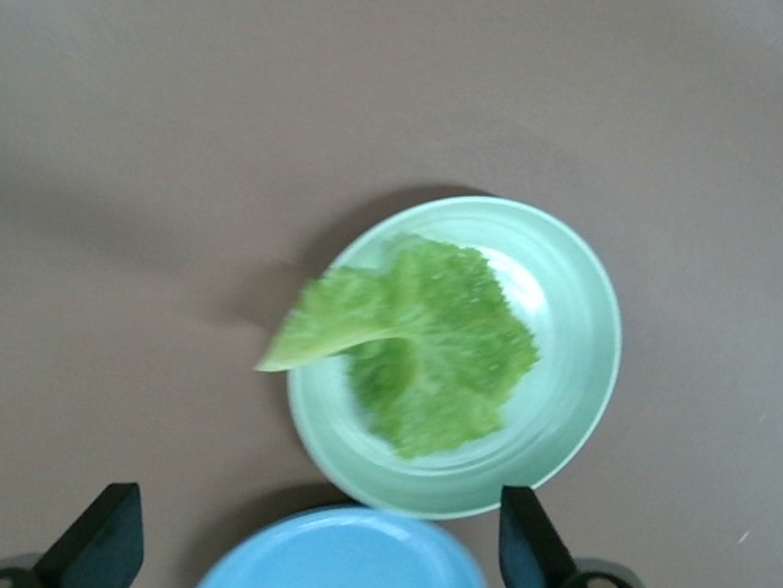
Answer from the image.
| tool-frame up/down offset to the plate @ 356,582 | 15 cm down |
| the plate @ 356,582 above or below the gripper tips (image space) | below |
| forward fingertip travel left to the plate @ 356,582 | 22 cm |
